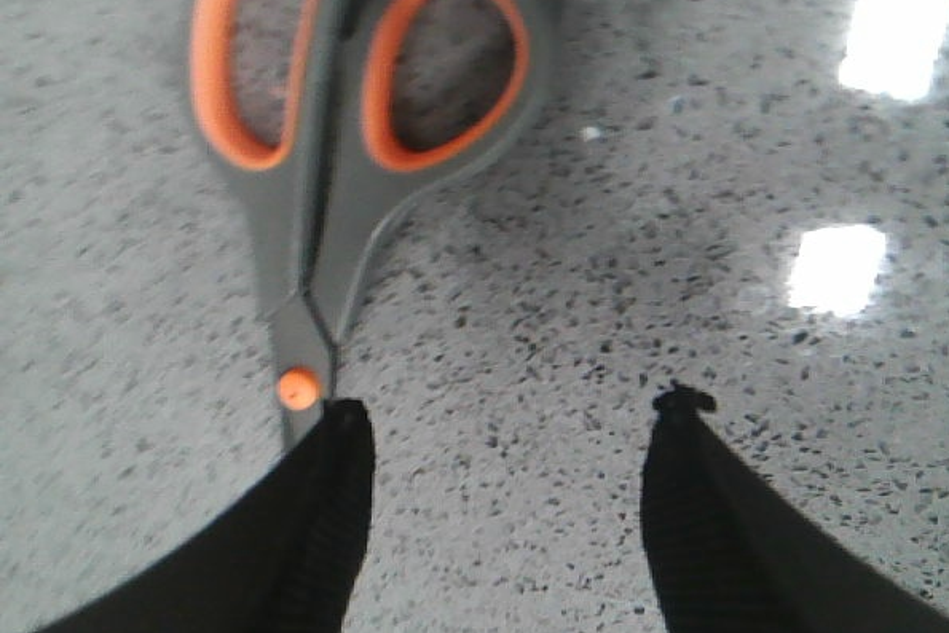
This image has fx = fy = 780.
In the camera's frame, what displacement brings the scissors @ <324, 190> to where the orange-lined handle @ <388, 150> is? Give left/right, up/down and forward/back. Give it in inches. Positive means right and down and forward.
(0.6, -0.3, -0.3)

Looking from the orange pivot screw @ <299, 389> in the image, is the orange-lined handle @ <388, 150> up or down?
up

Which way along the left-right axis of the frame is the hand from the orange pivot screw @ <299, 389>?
right

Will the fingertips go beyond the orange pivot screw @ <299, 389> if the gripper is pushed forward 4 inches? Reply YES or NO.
YES

